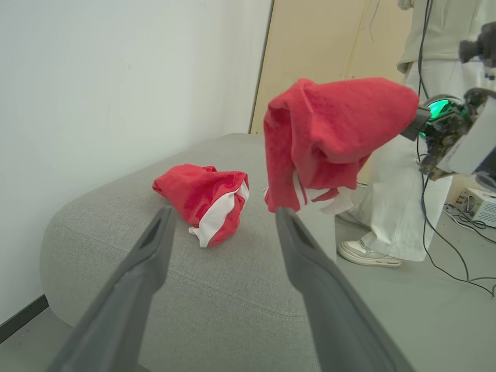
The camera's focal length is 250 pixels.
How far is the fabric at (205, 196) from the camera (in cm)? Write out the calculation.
Physical size: about 12.2 cm
Opposite edges: (182, 216), (237, 171)
Size in the image = sqrt((237 - 182)^2 + (216 - 171)^2) = 71 px
Distance from the camera = focal length * physical size / size in the image = 250 * 12.2 / 71 = 43.0 cm
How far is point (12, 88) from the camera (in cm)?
42.2
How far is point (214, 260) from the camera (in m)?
0.390
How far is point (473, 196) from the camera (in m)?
1.627
